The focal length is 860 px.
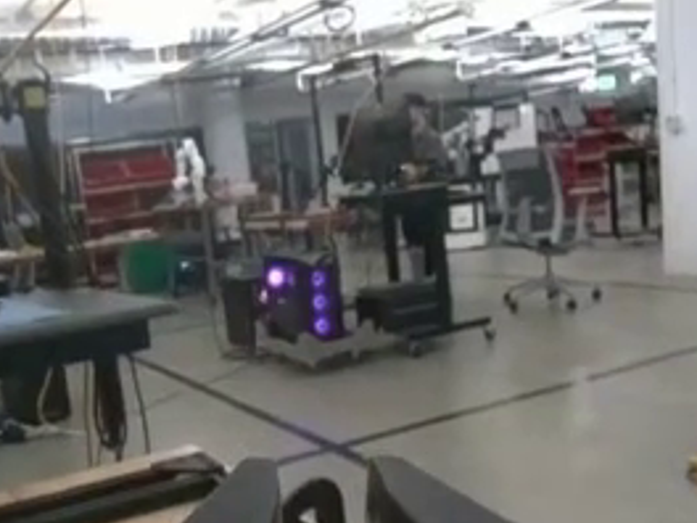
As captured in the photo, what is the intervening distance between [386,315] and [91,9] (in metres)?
2.525

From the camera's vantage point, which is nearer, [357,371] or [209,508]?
[209,508]

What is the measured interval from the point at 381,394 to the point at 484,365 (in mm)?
661

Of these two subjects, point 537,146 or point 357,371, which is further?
point 537,146

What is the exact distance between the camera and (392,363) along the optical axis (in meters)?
4.714

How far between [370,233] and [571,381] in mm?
1602

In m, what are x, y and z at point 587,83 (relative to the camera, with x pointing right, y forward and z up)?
(1.600, 6.235, 1.201)

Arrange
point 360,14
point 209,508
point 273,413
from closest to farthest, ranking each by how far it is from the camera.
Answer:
point 209,508, point 273,413, point 360,14

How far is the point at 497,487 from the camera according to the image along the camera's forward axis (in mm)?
2977

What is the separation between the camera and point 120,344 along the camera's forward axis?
124.3cm

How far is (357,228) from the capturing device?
5209mm

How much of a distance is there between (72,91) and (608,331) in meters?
3.421

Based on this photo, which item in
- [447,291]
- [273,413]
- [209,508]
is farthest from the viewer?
[447,291]

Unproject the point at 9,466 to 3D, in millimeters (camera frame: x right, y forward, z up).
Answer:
(-1344, 3191, -807)

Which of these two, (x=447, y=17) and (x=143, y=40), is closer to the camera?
(x=143, y=40)

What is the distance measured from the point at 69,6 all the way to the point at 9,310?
420.7 centimetres

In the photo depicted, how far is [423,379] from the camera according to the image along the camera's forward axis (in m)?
4.349

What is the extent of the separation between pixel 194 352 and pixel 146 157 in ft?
4.165

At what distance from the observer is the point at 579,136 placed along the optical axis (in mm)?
5984

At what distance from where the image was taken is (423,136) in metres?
5.150

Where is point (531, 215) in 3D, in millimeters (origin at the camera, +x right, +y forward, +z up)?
(1184, 5915, 290)

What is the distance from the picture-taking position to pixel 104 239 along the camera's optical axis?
16.824ft

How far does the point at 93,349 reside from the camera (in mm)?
1214
